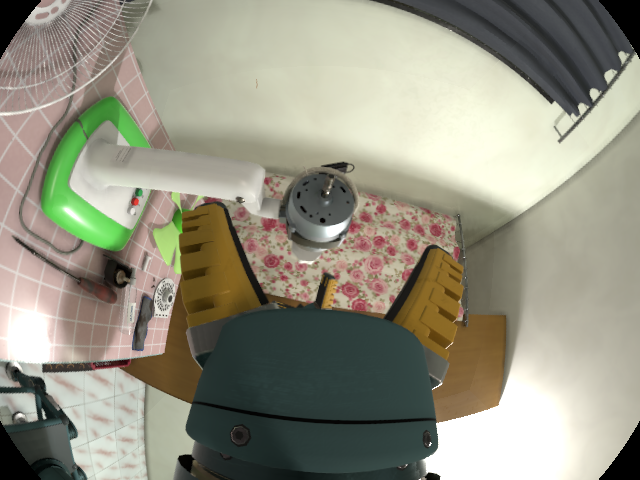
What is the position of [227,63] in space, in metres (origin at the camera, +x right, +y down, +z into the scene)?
(-0.365, -0.697, 0.625)

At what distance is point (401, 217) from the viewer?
1.253 metres

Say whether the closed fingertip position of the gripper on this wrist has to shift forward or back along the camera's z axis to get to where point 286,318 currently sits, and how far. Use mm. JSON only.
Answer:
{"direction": "back", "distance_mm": 74}

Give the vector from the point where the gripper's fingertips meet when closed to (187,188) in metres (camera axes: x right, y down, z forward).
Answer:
(-0.147, -0.060, 0.088)

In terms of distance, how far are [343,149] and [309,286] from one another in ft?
2.208

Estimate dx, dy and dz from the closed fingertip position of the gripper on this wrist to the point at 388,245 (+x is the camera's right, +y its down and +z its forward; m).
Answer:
(0.368, 0.026, 1.043)

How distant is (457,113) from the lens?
68.1 cm

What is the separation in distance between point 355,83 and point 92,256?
3.044 ft

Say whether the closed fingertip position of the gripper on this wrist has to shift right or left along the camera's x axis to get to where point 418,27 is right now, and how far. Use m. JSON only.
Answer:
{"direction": "right", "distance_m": 0.310}

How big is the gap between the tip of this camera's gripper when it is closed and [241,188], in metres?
0.129

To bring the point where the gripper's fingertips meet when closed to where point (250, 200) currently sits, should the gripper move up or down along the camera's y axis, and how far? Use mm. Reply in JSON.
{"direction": "up", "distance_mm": 45}

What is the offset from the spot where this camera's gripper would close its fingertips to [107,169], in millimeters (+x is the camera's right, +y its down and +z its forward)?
(-271, -93, 59)

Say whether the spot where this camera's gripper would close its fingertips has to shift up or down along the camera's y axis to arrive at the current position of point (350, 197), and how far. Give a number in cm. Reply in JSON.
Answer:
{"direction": "up", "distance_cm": 5.2}

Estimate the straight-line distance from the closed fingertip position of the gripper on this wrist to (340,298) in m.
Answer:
0.912

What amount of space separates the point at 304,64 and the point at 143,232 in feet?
2.471

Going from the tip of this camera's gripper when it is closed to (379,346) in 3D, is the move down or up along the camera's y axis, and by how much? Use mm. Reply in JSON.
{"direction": "down", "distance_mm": 17}

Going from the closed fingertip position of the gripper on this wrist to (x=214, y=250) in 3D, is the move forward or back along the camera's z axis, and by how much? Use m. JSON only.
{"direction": "back", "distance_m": 0.043}

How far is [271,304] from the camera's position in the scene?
0.201ft

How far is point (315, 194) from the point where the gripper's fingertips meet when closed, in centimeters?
13.1

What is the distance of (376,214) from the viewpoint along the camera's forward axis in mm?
1245
